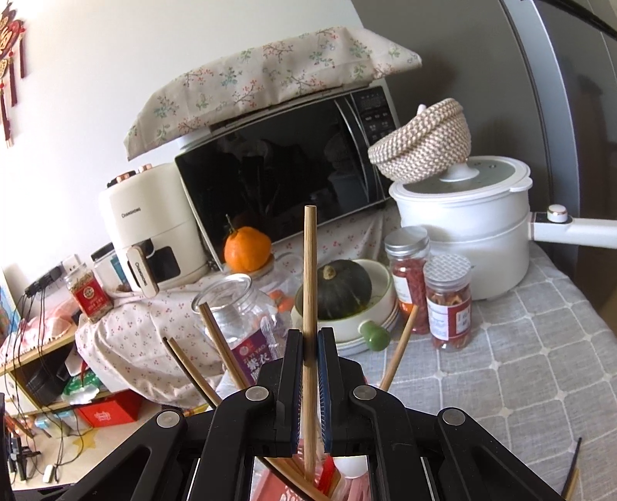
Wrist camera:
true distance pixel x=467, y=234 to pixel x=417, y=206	80 mm
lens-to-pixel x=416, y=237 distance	341 mm
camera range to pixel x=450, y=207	332 mm
